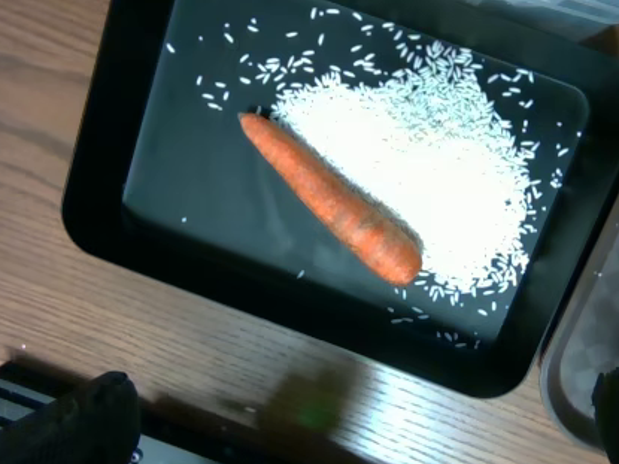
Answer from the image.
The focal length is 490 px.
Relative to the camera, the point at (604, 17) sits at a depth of 7 in.
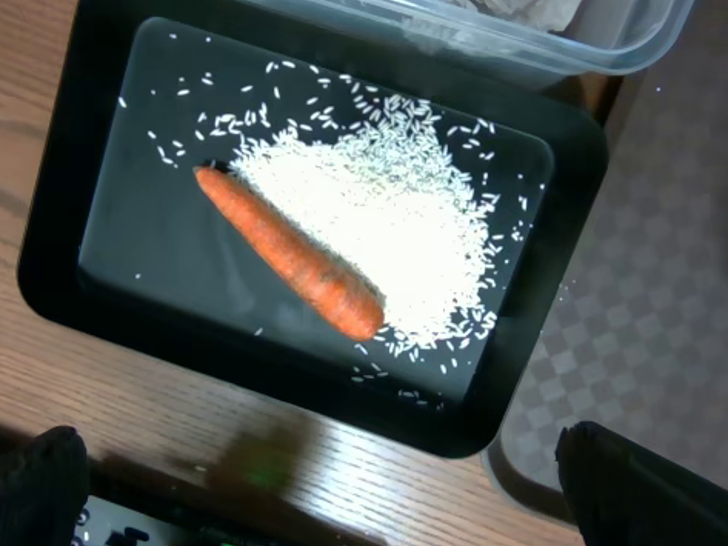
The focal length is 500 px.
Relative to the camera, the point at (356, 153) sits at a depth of 11 in.
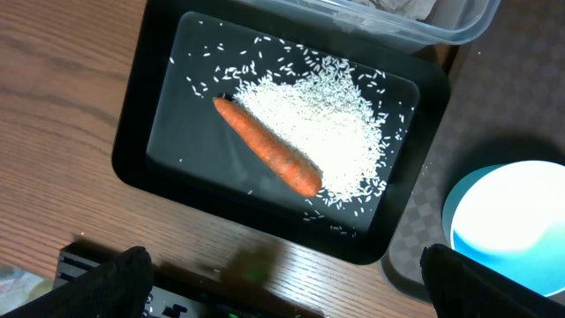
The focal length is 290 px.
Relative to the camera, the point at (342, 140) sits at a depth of 11 in.
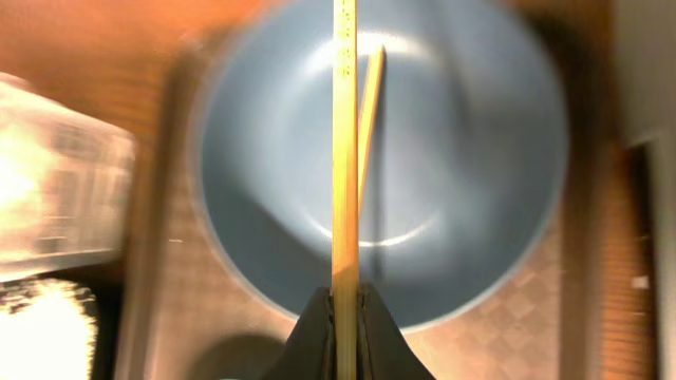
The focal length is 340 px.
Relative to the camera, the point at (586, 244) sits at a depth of 7 in.
